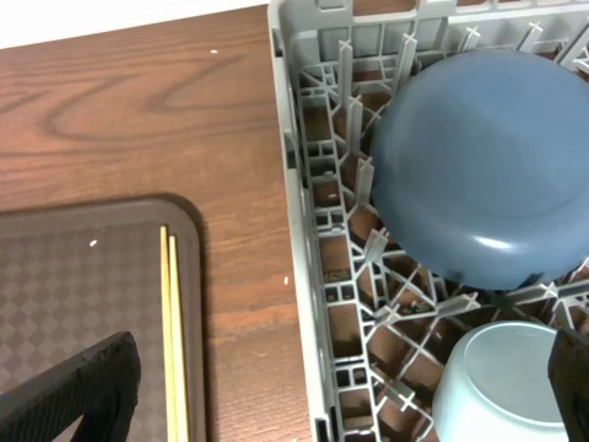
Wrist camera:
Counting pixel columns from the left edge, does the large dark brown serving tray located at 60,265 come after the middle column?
No.
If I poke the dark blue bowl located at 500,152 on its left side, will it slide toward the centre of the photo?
No.
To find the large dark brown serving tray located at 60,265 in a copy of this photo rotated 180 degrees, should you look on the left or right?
Right.
